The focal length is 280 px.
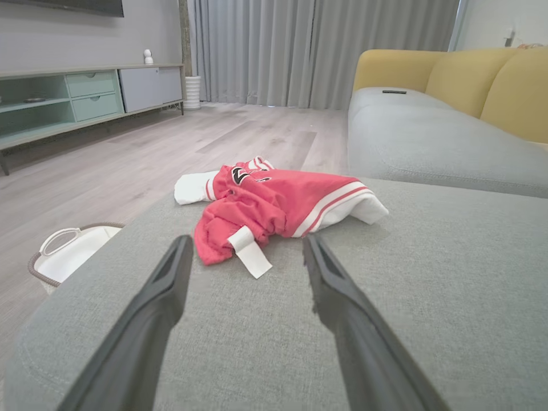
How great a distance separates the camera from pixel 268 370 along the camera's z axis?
0.205 m

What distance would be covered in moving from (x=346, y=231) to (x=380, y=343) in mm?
294

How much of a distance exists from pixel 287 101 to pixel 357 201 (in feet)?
12.751

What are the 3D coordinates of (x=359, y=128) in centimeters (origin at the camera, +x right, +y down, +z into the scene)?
(39.6, -36.0, 136.4)

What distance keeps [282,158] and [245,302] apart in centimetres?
166.1

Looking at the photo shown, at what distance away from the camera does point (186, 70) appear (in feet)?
10.967

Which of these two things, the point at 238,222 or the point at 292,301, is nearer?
the point at 292,301

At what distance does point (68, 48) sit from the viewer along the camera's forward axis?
6.556ft

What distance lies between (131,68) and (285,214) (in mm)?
2450

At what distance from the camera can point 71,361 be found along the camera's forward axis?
8.02 inches

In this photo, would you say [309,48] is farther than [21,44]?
Yes

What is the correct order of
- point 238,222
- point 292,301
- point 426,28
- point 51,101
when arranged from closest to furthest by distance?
point 292,301 → point 238,222 → point 51,101 → point 426,28

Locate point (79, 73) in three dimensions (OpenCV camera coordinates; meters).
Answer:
(-1.291, -0.883, 1.744)

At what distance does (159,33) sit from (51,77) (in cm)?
174.8

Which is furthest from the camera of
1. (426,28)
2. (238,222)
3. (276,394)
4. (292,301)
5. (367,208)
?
(426,28)

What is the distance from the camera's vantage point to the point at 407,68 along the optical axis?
269.2 cm

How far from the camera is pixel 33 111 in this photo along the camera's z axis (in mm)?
1730

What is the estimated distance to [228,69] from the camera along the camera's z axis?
12.816 feet

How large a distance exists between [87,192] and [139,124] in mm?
1574

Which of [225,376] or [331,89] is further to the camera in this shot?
[331,89]

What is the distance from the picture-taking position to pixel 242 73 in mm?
3893

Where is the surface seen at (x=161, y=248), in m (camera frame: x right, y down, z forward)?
(-0.132, 0.051, 0.315)

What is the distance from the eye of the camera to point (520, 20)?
1911 millimetres
